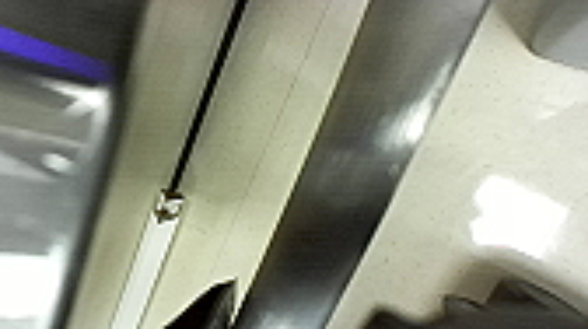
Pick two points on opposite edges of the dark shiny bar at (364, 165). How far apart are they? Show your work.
Real size ~ 3.9 cm
Endpoints: (315, 142), (397, 181)
Apparent size = sqrt((397 - 315)**2 + (181 - 142)**2) = 91 px
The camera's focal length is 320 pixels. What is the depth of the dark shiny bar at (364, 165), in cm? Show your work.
Depth = focal length * real size / apparent size = 320 * 3.9 / 91 = 13.7 cm
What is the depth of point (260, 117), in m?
0.839
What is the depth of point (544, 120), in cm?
63.1
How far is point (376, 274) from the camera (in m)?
0.739
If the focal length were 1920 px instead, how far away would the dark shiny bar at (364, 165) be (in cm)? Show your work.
Depth = focal length * real size / apparent size = 1920 * 3.9 / 91 = 82.3 cm
